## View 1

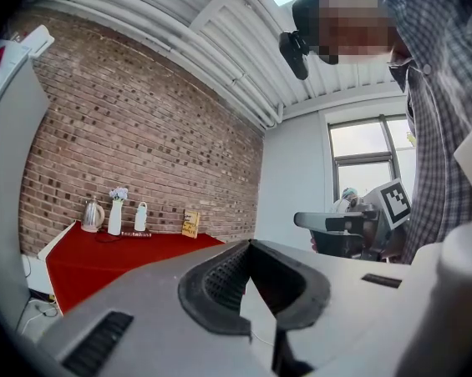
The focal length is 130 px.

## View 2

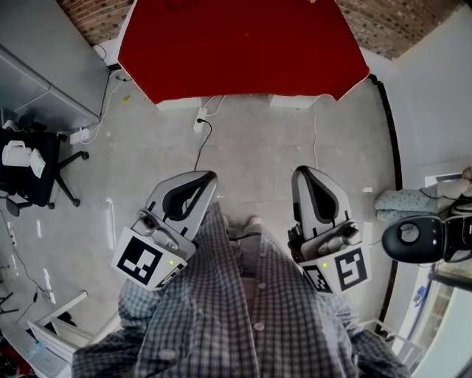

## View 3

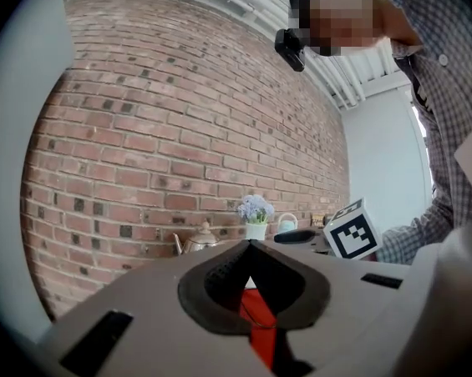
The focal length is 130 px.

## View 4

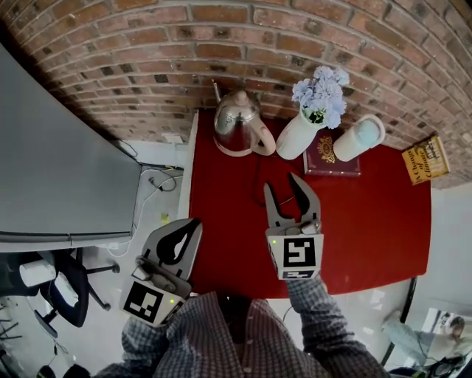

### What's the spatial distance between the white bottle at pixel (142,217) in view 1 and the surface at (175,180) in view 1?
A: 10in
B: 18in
B: 18in

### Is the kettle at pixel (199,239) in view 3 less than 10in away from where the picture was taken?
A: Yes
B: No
B: No

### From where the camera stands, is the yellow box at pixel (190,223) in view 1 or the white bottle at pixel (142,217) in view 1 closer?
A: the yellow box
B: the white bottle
B: the white bottle

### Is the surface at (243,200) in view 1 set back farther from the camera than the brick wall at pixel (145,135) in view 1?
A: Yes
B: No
A: Yes

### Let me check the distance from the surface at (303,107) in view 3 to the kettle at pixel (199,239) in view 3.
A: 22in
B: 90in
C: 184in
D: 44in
D: 44in

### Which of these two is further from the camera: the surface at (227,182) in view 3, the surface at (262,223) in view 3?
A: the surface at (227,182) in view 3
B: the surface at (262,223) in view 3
A: the surface at (227,182) in view 3

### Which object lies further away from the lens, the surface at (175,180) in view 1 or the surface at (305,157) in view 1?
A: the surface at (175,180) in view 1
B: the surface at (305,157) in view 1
B: the surface at (305,157) in view 1

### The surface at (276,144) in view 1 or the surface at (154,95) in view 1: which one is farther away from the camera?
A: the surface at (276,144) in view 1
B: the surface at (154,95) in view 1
A: the surface at (276,144) in view 1

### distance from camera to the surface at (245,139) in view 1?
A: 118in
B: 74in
B: 74in

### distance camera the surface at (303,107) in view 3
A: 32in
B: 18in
A: 32in

